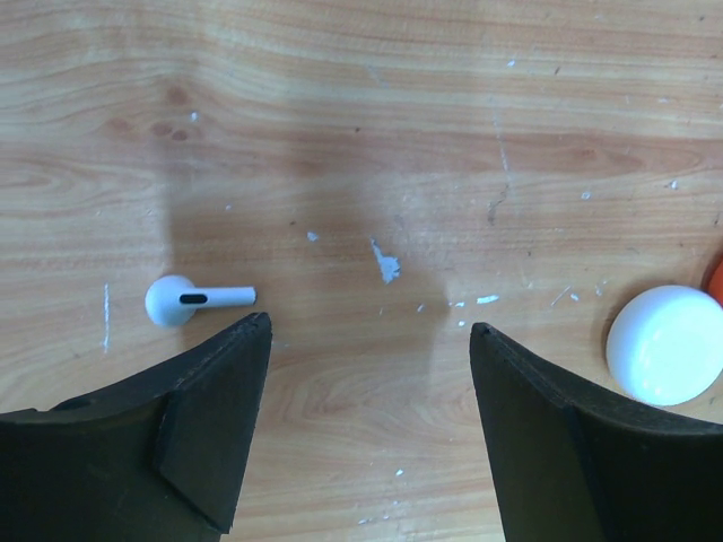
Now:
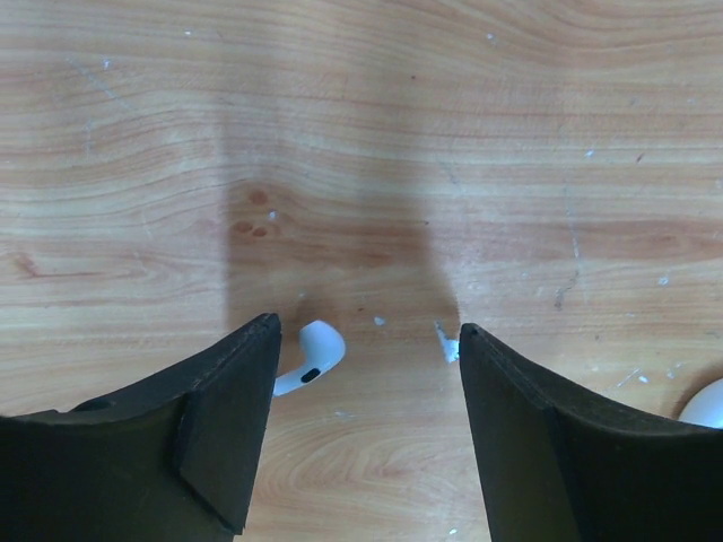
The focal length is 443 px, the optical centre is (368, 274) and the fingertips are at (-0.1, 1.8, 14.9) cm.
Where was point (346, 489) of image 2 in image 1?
[284, 431]
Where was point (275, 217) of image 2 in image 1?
[196, 119]
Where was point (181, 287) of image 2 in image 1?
[90, 198]
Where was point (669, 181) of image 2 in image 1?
[584, 95]
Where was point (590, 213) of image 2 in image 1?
[515, 125]
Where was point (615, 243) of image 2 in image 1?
[540, 155]
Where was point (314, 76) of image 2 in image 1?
out of view
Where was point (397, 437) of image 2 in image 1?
[336, 368]
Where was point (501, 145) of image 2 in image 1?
[427, 50]
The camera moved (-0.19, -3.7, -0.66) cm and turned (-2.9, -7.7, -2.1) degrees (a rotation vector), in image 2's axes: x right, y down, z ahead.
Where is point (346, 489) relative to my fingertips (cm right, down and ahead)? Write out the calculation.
Match in image 1: (284, 431)
Lens distortion: small
With the camera's turn undone = (284, 431) rotated by (2.9, 7.7, 2.1) degrees = (340, 402)
Disparity in y = 402 - 489 = -87 px
Pixels from centre = 402 - 274 = 128 px
Depth = (focal length · move down - pixels from centre · move ahead) / disparity = (443 · (-3.7) - 128 · (-0.66)) / (-87) = (-1639.1 - (-84.48)) / (-87) = -1554.62 / (-87) = 17.9 cm
Right of the camera = (x - centre x) · depth / focal length = (346 - 368) · 17.9 / 443 = -0.9 cm
Down from the camera = (y - centre y) · depth / focal length = (489 - 274) · 17.9 / 443 = 8.7 cm
Offset = (right, down, depth) - fingertips = (-0.9, 8.7, 17.9) - (-0.1, 1.8, 14.9) = (-0.8, 6.9, 3.0) cm
Would the fingertips close on that exact spot? no
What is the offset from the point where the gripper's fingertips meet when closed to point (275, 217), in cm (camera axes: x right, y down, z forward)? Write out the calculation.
Match in image 1: (196, 119)
Lens distortion: small
With the camera's turn undone = (196, 119) rotated by (2.9, 7.7, 2.1) degrees = (265, 95)
Disparity in y = 95 - 217 = -122 px
Pixels from centre = 95 - 274 = -179 px
Depth = (focal length · move down - pixels from centre · move ahead) / disparity = (443 · (-3.7) - (-179) · (-0.66)) / (-122) = (-1639.1 - 118.14) / (-122) = -1757.24 / (-122) = 14.4 cm
Right of the camera = (x - centre x) · depth / focal length = (275 - 368) · 14.4 / 443 = -3.0 cm
Down from the camera = (y - centre y) · depth / focal length = (217 - 274) · 14.4 / 443 = -1.9 cm
Offset = (right, down, depth) - fingertips = (-3.0, -1.9, 14.4) - (-0.1, 1.8, 14.9) = (-2.9, -3.7, -0.5) cm
Would the fingertips close on that exact spot? no
